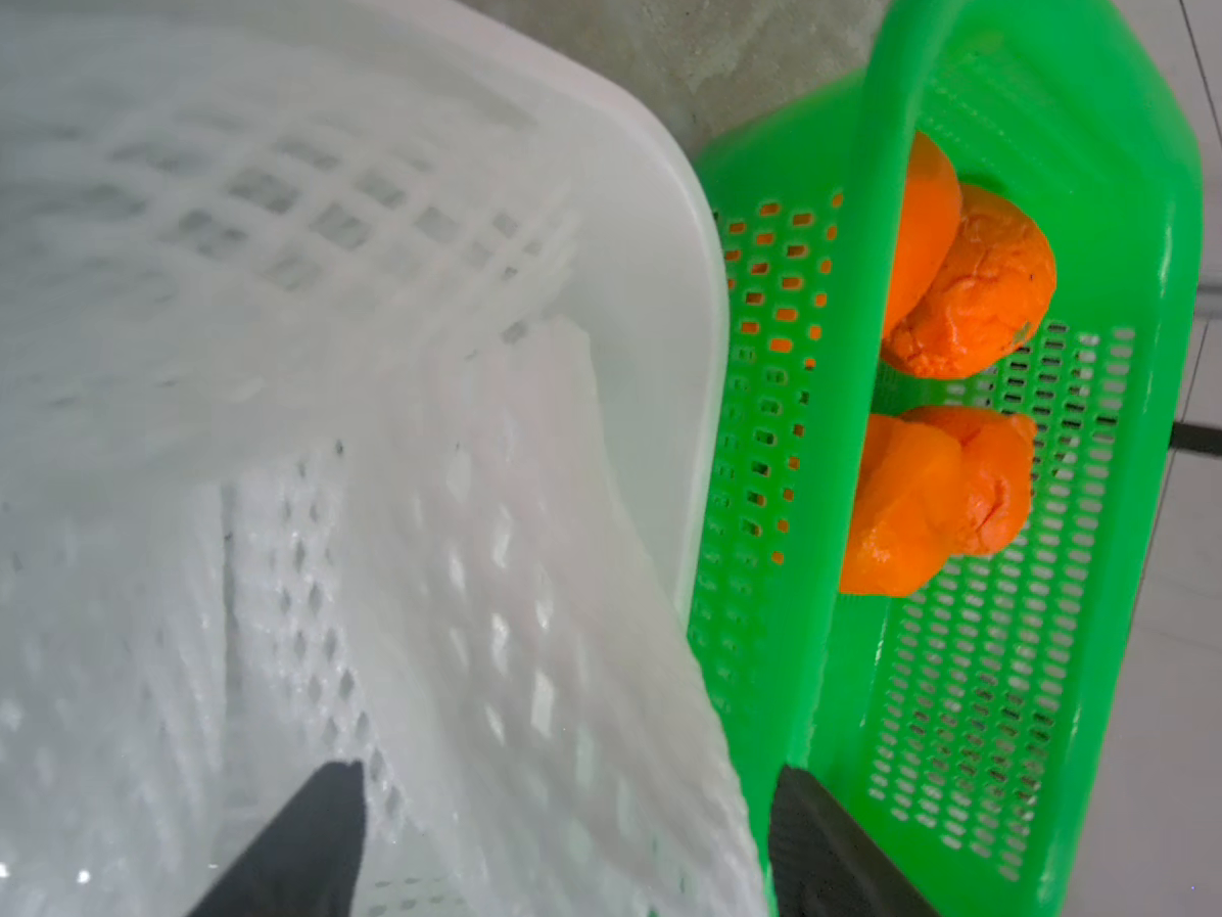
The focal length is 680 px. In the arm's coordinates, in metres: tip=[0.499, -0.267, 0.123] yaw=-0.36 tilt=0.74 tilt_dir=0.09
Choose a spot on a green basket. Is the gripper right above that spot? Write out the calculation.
Green basket: pixel (934, 701)
Spot straight below the gripper: (323, 557)
Error right in the picture ≈ 0.279 m
Error up in the picture ≈ -0.133 m
Picture right, in the arm's axes = (cos(yaw), sin(yaw)) = (cos(-0.36), sin(-0.36)) = (0.936, -0.352)
Picture up, in the arm's axes = (-sin(yaw), cos(yaw)) = (0.352, 0.936)
Move = error right · picture right + error up · picture up = 0.279 · (0.936, -0.352) + (-0.133) · (0.352, 0.936) = (0.214, -0.223) m
Goal = tip + move = (0.499, -0.267) + (0.214, -0.223) = (0.713, -0.490) m
Length of the move = √(0.214² + (-0.223)²) = 0.309 m
Lined up (within 0.02 m)? 0.309 ≥ 0.02, so no
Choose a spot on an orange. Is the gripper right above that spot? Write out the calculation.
Orange: pixel (975, 318)
Spot straight below the gripper: (323, 557)
Error right in the picture ≈ 0.209 m
Error up in the picture ≈ 0.049 m
Picture right, in the arm's axes = (cos(yaw), sin(yaw)) = (cos(-0.36), sin(-0.36)) = (0.936, -0.352)
Picture up, in the arm's axes = (-sin(yaw), cos(yaw)) = (0.352, 0.936)
Move = error right · picture right + error up · picture up = 0.209 · (0.936, -0.352) + 0.049 · (0.352, 0.936) = (0.213, -0.028) m
Goal = tip + move = (0.499, -0.267) + (0.213, -0.028) = (0.712, -0.295) m
Length of the move = √(0.213² + (-0.028)²) = 0.215 m
Lined up (within 0.02 m)? 0.215 ≥ 0.02, so no
